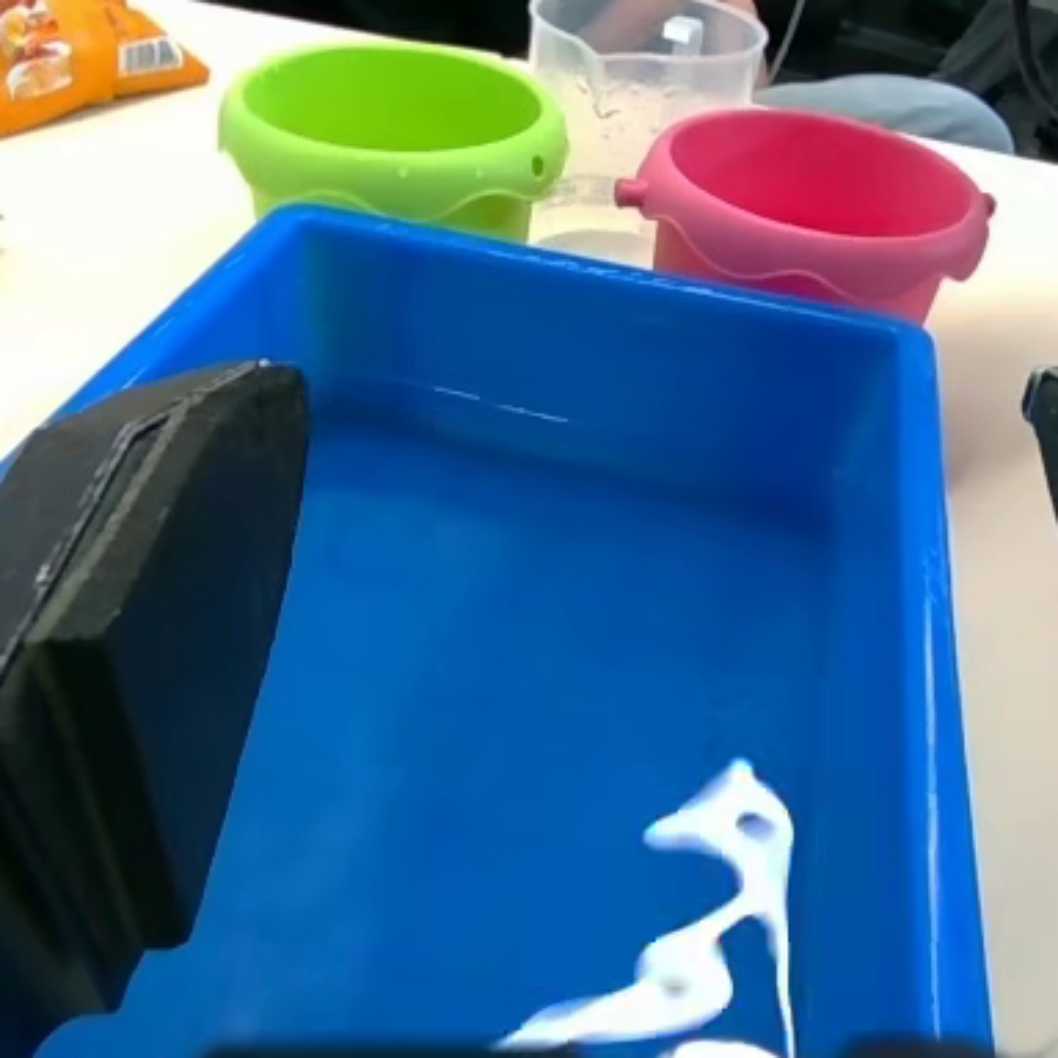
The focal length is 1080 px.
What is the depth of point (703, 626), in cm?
28.6
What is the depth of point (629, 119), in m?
0.430
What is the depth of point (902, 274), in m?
0.325
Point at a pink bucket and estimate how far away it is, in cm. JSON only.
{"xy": [816, 208], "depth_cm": 41.3}
